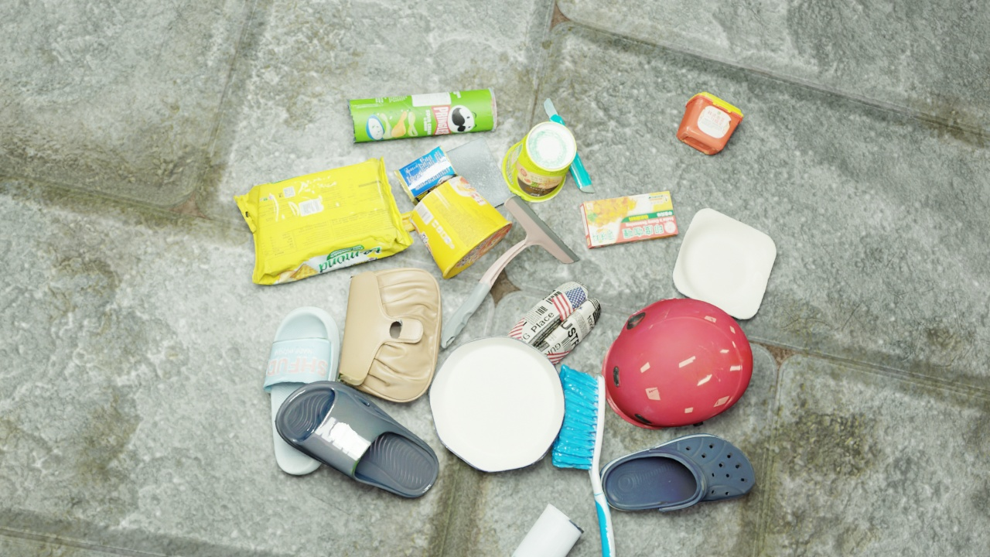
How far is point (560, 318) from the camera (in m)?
1.10
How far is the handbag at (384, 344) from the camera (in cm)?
106.9
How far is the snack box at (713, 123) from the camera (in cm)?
123.0
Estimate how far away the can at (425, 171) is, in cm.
111.2
